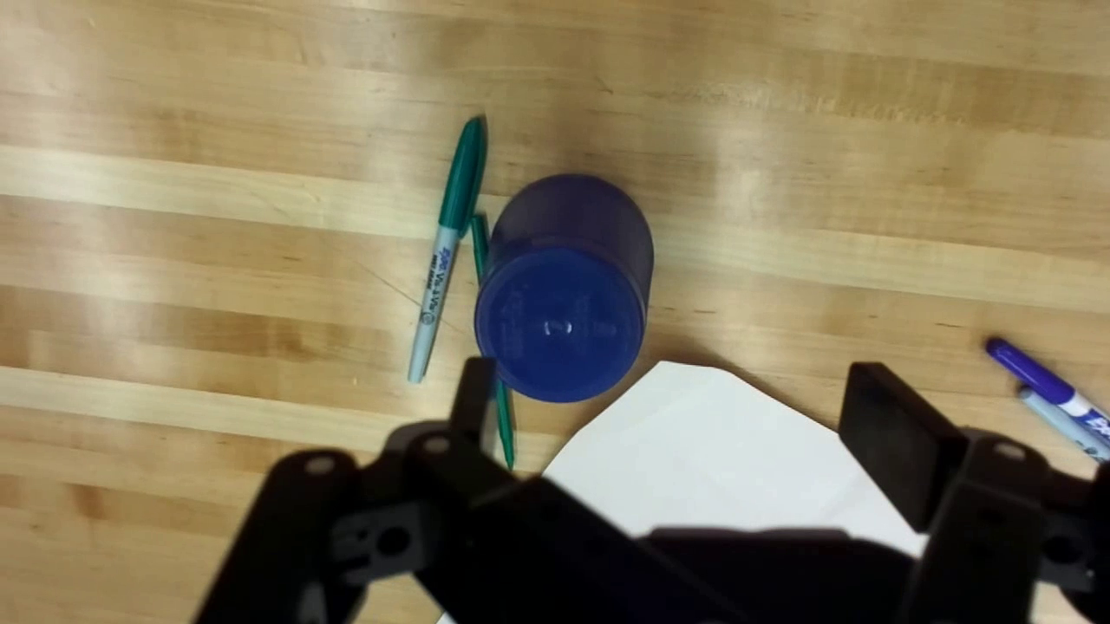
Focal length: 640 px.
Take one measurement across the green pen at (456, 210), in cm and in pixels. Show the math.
Real size ≈ 14.4 cm
Edge pixels: (414, 382), (480, 116)
Size in pixels = sqrt((480 - 414)^2 + (382 - 116)^2) = 274 px
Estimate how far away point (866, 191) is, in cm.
29.5
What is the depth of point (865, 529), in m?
0.358
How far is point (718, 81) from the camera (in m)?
0.283
